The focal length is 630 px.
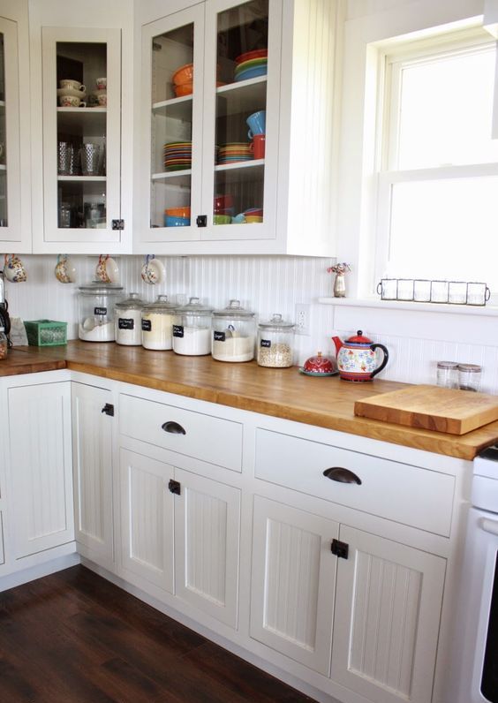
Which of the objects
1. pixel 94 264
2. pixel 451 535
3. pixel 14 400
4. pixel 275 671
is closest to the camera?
pixel 451 535

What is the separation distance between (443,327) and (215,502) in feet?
3.04

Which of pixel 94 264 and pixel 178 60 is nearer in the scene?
pixel 178 60

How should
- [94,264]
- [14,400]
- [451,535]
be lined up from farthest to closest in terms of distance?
[94,264] → [14,400] → [451,535]

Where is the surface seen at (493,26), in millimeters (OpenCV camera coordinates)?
(655, -872, 1694)

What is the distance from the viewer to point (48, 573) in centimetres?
258

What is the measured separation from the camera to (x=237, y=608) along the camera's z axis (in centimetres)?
198

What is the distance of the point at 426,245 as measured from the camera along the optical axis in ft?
7.32

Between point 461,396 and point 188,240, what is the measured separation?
4.05 ft

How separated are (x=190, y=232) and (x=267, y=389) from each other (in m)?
0.80

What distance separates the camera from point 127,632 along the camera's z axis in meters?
2.18

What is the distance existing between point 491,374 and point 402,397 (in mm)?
400

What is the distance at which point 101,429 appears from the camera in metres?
2.41

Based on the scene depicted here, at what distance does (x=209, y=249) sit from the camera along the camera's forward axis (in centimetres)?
241

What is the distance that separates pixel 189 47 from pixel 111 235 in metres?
0.83

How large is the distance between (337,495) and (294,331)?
3.12 feet

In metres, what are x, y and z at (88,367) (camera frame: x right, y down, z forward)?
(-0.61, 0.06, 2.42)

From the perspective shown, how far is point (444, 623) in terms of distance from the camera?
147cm

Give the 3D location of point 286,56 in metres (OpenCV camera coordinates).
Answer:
(0.12, -0.97, 2.08)

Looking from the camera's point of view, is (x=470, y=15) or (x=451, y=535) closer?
(x=451, y=535)

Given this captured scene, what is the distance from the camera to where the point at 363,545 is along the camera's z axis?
1.62 meters

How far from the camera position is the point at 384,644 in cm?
160

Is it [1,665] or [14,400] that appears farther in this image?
[14,400]
